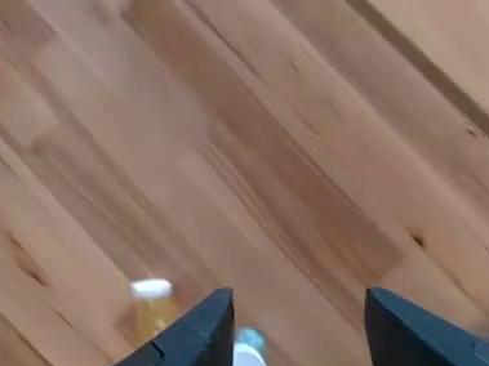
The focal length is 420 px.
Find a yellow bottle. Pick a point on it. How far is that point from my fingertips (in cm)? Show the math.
Where the fingertips would meet: pixel (307, 304), depth ≈ 10.9 cm
Yellow bottle: pixel (156, 308), depth ≈ 32.0 cm
Ahead = object depth - fingertip depth = 32.0 - 10.9 = 21.1 cm
Right of the fingertips ≈ -9.5 cm
Down from the fingertips ≈ 3.9 cm
Distance = sqrt(ahead^2 + right^2 + down^2) = sqrt(21.1^2 + (-9.5)^2 + 3.9^2) = 23.5 cm
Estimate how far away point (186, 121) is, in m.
0.321
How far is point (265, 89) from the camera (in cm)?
32.1
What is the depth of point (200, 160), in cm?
32.1
